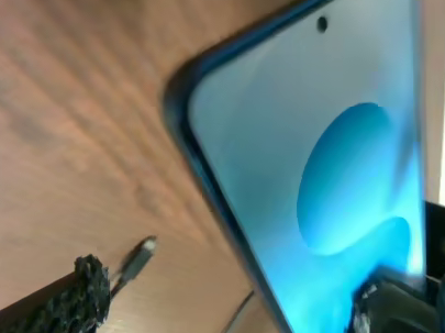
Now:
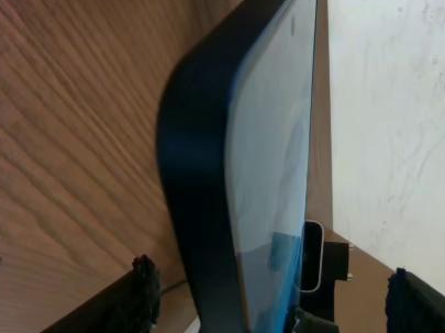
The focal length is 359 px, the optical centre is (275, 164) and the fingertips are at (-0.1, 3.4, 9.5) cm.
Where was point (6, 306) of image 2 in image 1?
[156, 280]
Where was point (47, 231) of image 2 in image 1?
[191, 214]
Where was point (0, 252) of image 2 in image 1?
[156, 231]
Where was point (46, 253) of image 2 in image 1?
[189, 234]
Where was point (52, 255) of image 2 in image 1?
[194, 237]
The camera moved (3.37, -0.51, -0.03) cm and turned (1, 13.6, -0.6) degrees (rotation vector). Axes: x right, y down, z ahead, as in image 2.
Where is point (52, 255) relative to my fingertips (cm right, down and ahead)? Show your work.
In image 1: (194, 237)
Lens distortion: small
With the camera's turn undone = (194, 237) rotated by (-1, -13.6, 0.6) degrees = (96, 249)
Shift in x = 96 - 52 = 44 px
Pixels from centre = 96 - 275 = -179 px
Depth = (focal length * move right - pixels from centre * move ahead) / shift = (359 * 3.37 - (-179) * (-0.03)) / 44 = (1209.83 - 5.37) / 44 = 1204.46 / 44 = 27.4 cm
Right of the camera ≈ -17.3 cm
Down from the camera ≈ 7.0 cm
From the fingertips = (right, down, depth) - fingertips = (-17.3, 7.0, 27.4) - (-0.1, 3.4, 9.5) = (-17.2, 3.6, 17.9) cm
Would closing now pinch that exact spot? no
